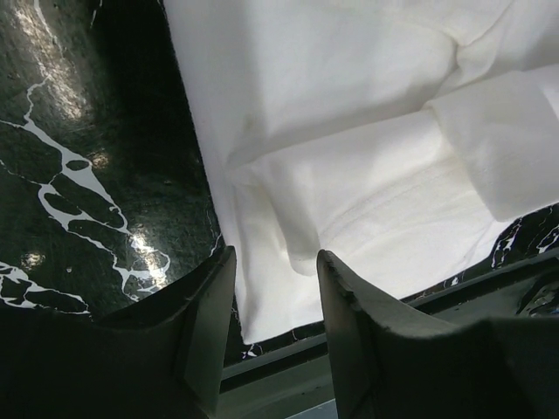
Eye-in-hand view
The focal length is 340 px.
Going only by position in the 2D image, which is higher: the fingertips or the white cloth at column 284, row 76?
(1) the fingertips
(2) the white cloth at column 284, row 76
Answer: (2) the white cloth at column 284, row 76
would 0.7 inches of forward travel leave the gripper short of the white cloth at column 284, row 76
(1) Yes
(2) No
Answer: (1) Yes
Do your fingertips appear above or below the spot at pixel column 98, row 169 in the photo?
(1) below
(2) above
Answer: (1) below
